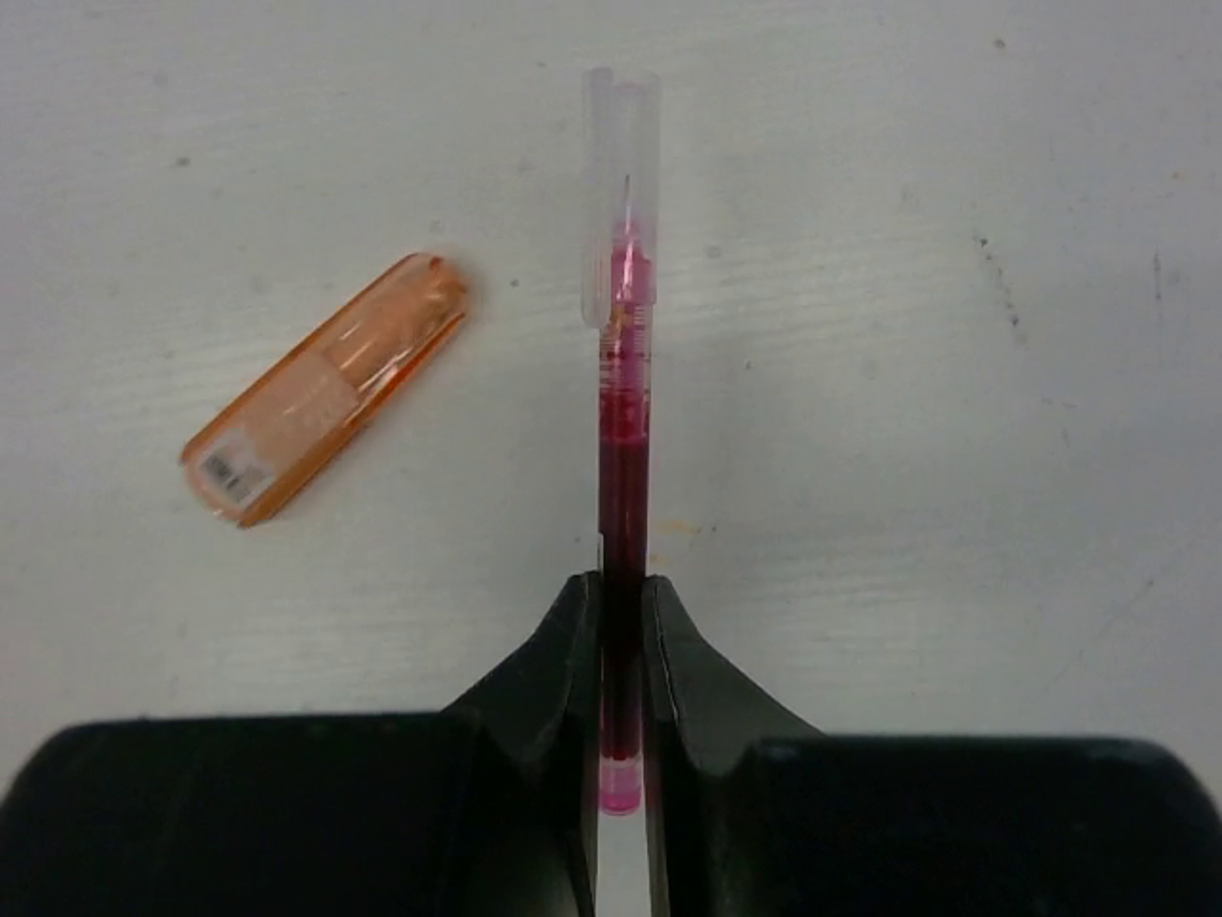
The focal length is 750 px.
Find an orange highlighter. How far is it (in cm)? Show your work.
Location: (312, 402)
Opposite edges: (205, 503), (454, 266)
Span in pixels = √((454 − 205)² + (503 − 266)²) = 344 px
Real span ≈ 8.5 cm
Depth = focal length × real span ÷ span in pixels = 750 × 8.5 ÷ 344 = 18.5 cm
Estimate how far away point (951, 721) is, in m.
0.199
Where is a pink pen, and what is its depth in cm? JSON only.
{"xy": [621, 106], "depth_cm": 18.1}
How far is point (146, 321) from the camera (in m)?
0.192
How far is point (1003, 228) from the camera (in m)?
0.182
